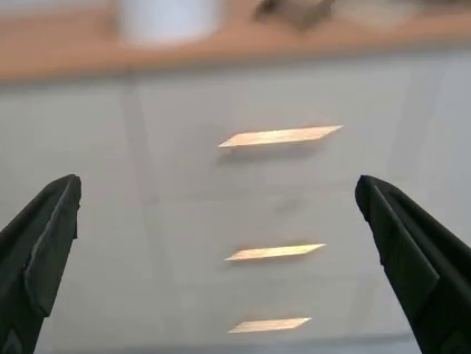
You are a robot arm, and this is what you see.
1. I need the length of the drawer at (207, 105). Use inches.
14.5
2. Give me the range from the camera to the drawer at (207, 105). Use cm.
50.7
